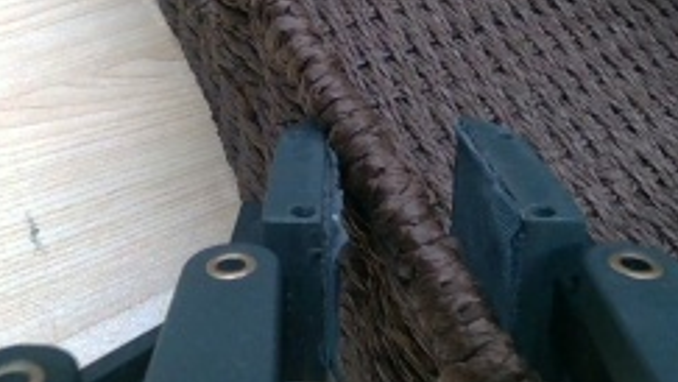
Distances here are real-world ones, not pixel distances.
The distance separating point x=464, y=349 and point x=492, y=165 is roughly 0.028 m.
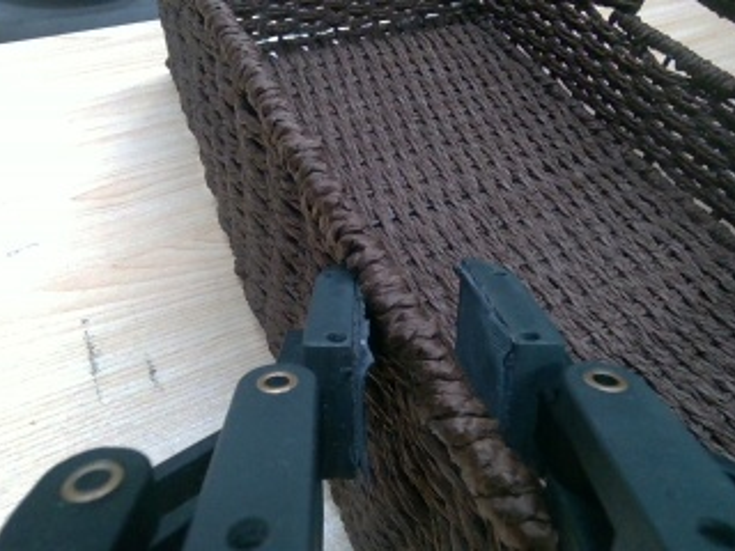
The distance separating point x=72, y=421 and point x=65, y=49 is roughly 0.289 m.
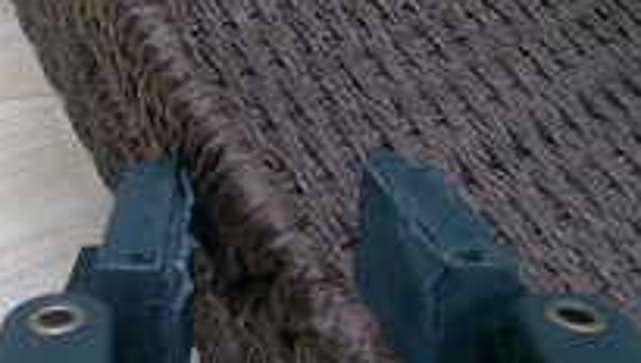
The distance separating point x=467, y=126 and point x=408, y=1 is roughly 0.062 m.
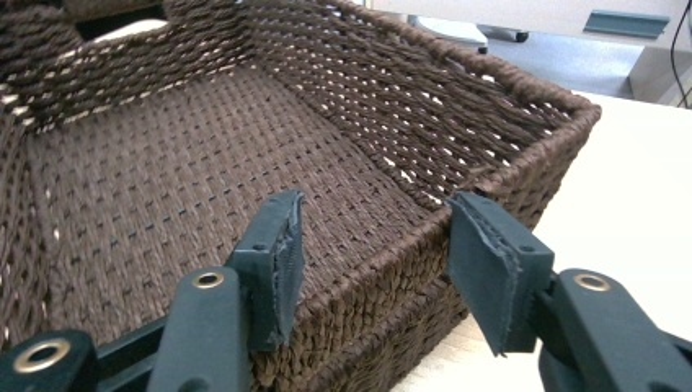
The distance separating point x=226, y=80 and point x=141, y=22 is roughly 0.095 m.
